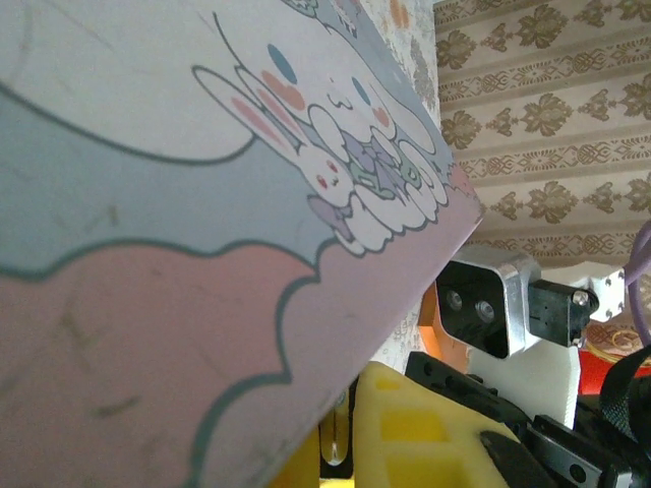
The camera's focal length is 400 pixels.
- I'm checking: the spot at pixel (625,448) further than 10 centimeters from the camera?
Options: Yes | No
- Yes
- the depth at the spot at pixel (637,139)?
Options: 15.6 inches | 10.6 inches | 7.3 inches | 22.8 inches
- 22.8 inches
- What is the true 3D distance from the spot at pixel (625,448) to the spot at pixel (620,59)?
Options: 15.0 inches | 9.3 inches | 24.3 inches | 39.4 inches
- 24.3 inches
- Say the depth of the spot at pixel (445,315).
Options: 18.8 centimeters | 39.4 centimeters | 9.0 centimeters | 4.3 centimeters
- 18.8 centimeters
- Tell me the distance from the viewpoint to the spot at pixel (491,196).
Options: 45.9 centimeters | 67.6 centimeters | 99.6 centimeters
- 67.6 centimeters
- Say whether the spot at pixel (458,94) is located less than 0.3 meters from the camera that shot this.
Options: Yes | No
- No
